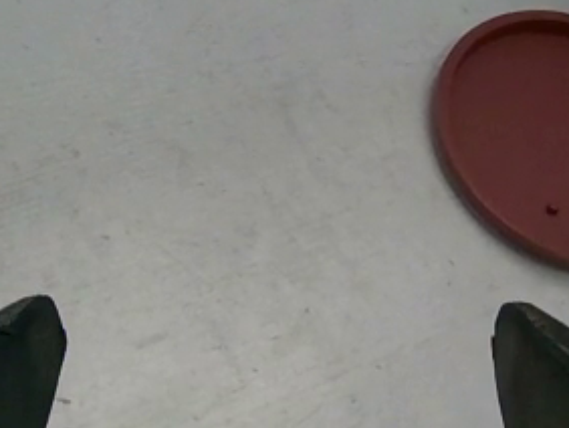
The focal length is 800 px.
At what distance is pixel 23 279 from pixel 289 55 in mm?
160

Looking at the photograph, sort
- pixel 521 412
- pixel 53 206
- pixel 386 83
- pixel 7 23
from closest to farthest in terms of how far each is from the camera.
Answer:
pixel 521 412 < pixel 53 206 < pixel 7 23 < pixel 386 83

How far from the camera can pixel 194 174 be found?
12.87 inches

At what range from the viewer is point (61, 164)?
314 mm

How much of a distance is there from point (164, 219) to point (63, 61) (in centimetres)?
8.4

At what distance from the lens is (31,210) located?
30.1 centimetres

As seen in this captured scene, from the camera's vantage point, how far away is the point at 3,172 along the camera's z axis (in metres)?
0.31

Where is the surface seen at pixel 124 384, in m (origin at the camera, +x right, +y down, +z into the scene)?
(-0.056, 0.060, 0.280)

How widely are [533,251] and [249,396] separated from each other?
145mm

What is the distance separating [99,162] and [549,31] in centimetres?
24.3

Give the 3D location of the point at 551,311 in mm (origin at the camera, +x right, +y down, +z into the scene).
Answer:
(116, 43, 340)

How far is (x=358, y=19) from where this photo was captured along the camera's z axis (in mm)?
393

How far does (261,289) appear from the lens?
310mm

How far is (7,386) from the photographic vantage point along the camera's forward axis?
0.13 m

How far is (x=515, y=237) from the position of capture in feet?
1.13

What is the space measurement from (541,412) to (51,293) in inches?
8.26

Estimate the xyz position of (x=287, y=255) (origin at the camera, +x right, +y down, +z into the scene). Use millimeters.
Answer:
(1, 17, 321)

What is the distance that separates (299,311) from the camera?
31.0cm

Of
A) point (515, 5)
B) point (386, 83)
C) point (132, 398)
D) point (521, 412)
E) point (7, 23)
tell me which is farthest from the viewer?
point (515, 5)

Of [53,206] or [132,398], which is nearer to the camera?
[132,398]

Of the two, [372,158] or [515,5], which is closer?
[372,158]

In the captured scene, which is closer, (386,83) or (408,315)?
(408,315)

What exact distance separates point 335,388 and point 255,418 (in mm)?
34
